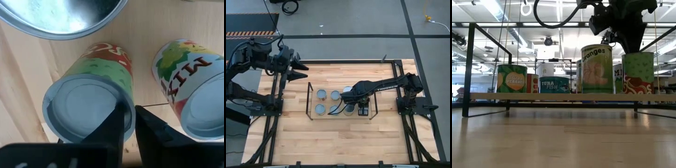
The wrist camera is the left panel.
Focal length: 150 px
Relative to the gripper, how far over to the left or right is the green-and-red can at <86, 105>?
left: 3.3 cm
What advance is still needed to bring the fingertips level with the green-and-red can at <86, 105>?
~0.8 cm
